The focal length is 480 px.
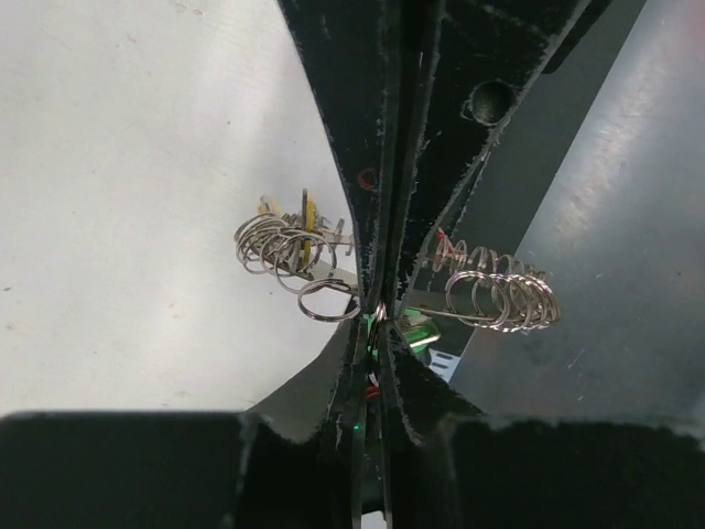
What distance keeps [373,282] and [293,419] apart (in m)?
0.059

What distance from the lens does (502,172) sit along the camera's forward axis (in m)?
0.411

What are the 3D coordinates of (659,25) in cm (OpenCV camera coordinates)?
(25.4, -19.7, 38.0)

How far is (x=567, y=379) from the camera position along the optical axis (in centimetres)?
49.1

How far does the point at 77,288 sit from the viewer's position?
16.31 inches

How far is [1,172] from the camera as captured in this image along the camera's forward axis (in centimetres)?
37.8

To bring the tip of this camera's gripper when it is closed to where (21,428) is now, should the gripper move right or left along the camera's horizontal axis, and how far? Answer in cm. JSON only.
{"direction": "left", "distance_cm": 3.0}

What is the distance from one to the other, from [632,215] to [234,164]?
14.33 inches

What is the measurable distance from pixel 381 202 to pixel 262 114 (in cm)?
29.9

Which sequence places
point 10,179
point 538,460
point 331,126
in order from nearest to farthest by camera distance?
point 538,460
point 331,126
point 10,179

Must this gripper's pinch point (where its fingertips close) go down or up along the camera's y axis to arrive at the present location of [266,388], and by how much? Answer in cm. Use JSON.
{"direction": "down", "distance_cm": 9.9}

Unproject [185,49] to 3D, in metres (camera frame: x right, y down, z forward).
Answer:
(-0.123, -0.159, 0.360)

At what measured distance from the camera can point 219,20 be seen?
0.356 meters

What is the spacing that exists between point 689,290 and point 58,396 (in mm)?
623

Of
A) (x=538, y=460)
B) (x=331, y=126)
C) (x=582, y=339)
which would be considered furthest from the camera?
(x=582, y=339)

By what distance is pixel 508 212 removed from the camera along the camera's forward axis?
1.389 ft

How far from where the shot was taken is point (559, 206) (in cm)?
42.6

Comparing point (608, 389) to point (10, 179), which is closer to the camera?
point (10, 179)

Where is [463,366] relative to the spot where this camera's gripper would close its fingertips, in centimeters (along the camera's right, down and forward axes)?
(10.5, 8.2, 32.5)

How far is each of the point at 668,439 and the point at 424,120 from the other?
2.73 inches

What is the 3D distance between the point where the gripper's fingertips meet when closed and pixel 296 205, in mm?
272

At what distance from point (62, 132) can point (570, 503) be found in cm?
43.0

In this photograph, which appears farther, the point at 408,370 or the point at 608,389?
the point at 608,389

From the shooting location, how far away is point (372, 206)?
111 millimetres

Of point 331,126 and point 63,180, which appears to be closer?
point 331,126

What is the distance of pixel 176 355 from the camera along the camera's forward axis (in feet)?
1.455

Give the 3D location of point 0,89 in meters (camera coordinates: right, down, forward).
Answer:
(-0.256, -0.127, 0.359)
